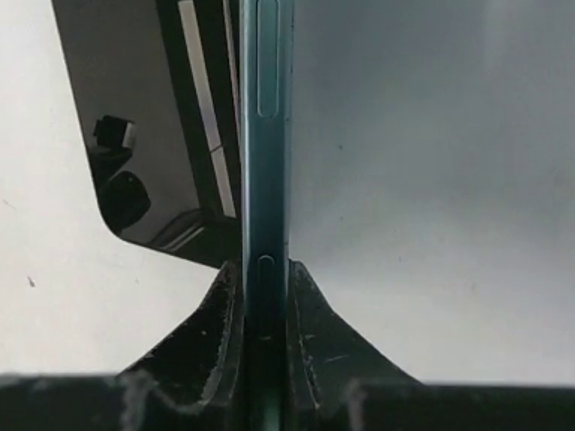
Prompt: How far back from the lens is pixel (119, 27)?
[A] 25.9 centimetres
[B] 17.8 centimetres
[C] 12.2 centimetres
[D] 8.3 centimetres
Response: B

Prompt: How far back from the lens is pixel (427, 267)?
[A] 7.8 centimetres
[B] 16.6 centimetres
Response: B

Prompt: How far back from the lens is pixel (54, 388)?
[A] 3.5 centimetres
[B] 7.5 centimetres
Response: A

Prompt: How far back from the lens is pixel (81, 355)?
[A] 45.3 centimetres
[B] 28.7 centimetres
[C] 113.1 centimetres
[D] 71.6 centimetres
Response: B

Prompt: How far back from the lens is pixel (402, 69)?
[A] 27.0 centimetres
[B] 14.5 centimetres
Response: B

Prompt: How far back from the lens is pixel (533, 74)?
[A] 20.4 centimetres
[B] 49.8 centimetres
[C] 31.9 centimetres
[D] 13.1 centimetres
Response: D

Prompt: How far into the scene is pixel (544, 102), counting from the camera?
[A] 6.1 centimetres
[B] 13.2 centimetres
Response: B

